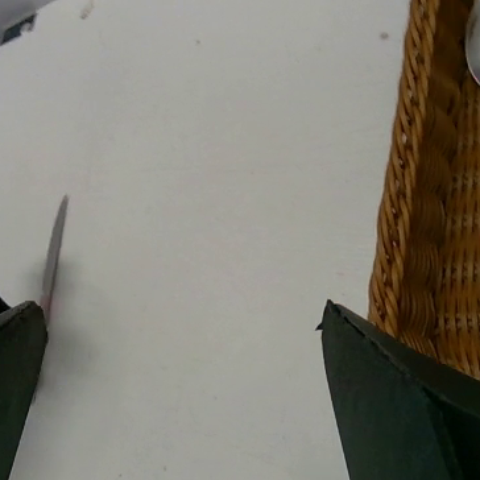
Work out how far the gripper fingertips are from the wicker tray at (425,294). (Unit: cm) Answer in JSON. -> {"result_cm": 18.4}
